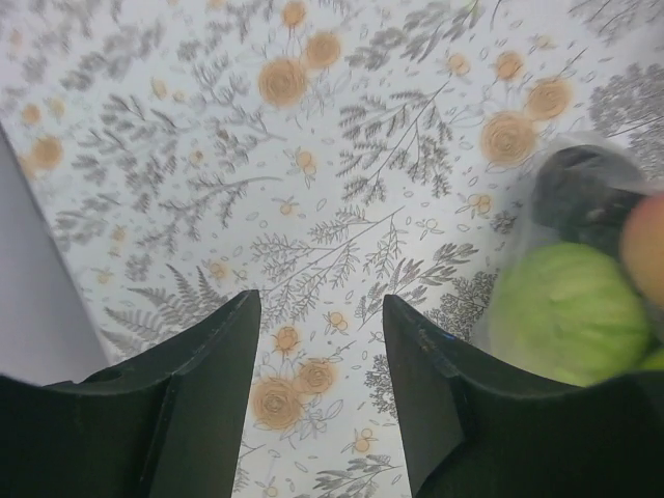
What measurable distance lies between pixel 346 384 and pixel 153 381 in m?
0.280

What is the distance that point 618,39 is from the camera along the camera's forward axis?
0.294 meters

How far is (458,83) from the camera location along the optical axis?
0.311 metres

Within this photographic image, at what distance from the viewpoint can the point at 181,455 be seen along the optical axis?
0.228 ft

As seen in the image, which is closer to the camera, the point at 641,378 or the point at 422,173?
the point at 641,378

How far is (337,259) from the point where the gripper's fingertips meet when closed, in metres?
0.180

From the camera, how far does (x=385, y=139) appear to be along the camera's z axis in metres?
0.320

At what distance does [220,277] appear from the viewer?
343 mm

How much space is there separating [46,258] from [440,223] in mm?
362

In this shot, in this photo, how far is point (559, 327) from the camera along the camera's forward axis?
0.211 metres

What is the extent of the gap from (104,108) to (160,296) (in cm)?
17.1

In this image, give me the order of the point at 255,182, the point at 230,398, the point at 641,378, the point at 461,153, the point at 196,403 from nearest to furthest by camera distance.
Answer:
the point at 641,378 < the point at 196,403 < the point at 230,398 < the point at 461,153 < the point at 255,182

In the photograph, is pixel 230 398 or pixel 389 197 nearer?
pixel 230 398

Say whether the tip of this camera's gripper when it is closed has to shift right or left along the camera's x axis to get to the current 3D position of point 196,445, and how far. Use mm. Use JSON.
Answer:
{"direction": "left", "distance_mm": 23}

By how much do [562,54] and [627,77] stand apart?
0.158 ft

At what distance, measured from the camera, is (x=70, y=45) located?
35.5 centimetres

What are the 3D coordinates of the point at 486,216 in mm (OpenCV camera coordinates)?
(124, -28, 311)

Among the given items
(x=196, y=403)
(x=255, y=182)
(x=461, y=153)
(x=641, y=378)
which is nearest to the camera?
(x=641, y=378)

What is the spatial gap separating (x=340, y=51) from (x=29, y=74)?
0.281 m

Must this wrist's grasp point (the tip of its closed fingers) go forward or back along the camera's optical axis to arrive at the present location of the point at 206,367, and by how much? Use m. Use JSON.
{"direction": "back", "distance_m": 0.065}

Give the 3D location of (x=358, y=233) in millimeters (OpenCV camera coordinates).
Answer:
(28, -15, 325)

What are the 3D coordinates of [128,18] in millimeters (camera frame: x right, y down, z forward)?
(-169, -202, 346)

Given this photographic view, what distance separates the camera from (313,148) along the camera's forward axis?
32.8 cm

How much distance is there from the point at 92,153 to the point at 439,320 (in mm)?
328

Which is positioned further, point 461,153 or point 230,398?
point 461,153

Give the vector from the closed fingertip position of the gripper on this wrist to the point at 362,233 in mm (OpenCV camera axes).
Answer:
(32, -33, 176)

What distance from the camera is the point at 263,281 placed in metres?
0.338
